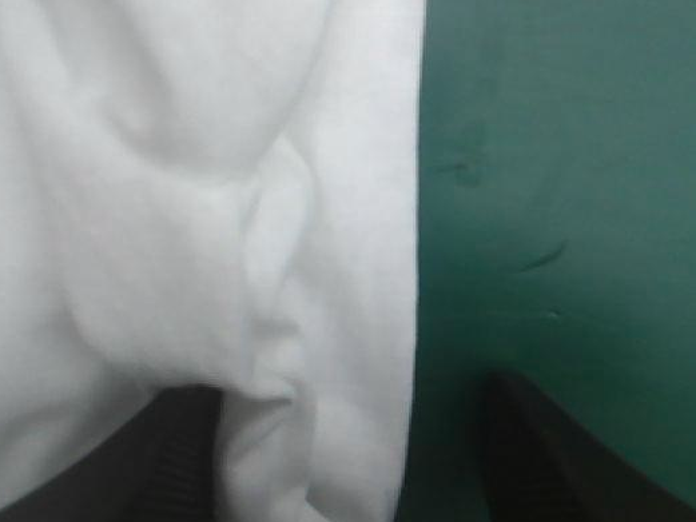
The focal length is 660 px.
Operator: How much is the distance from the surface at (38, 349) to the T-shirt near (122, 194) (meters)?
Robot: 0.030m
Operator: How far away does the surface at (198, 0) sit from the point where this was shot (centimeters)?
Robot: 9.4cm
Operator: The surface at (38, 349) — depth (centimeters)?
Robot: 10.8cm
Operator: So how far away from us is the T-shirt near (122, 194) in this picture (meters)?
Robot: 0.100m
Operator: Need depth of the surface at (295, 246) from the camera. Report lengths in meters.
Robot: 0.103m
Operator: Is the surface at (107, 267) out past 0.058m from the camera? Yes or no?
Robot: yes
